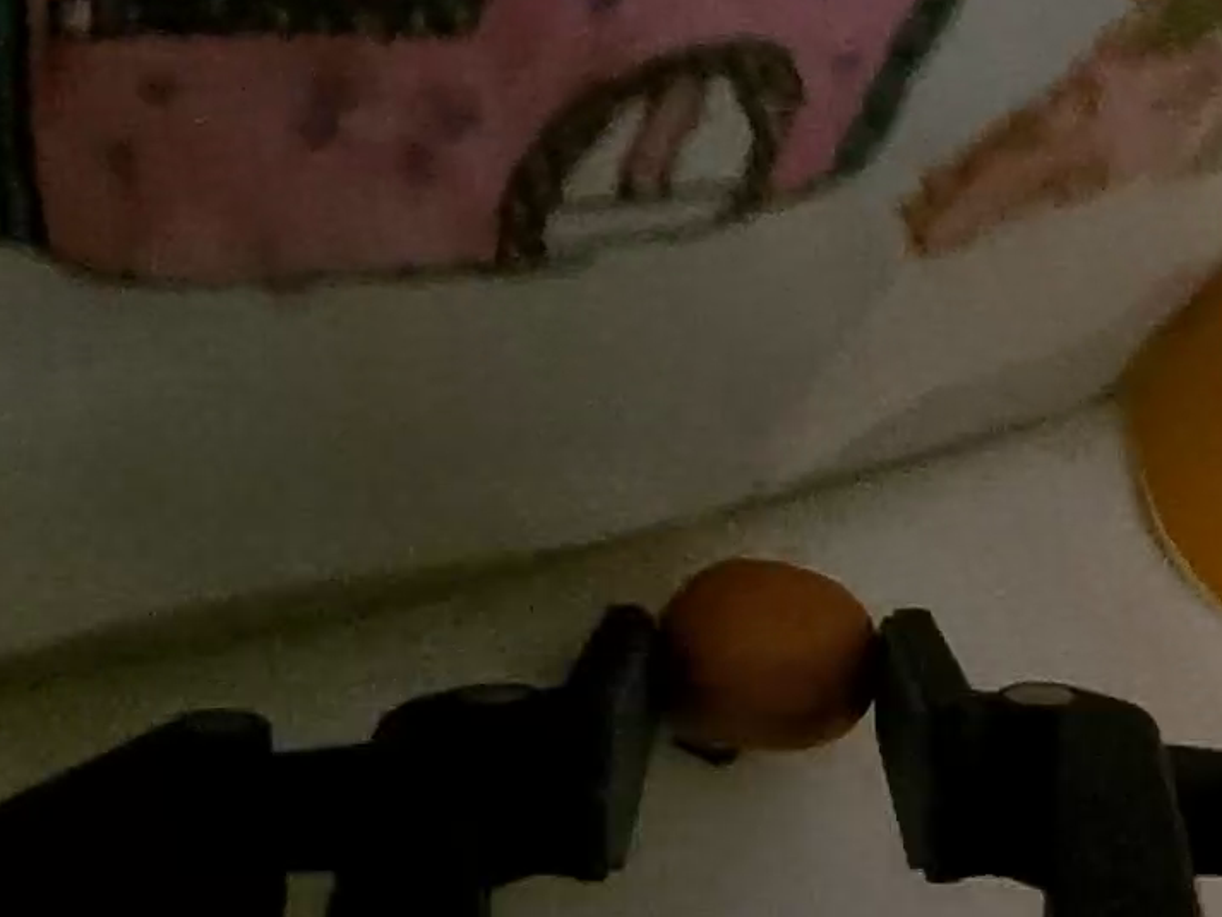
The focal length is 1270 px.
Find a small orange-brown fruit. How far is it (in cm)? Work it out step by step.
Location: (766, 645)
Edge pixels: (768, 561), (768, 749)
Apparent size = 749 - 561 = 188 px
Actual size ~ 2.3 cm
Depth = focal length * actual size / apparent size = 1270 * 2.3 / 188 = 15.5 cm
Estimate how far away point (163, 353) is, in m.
0.089
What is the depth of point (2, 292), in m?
0.076
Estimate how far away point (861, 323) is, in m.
0.137
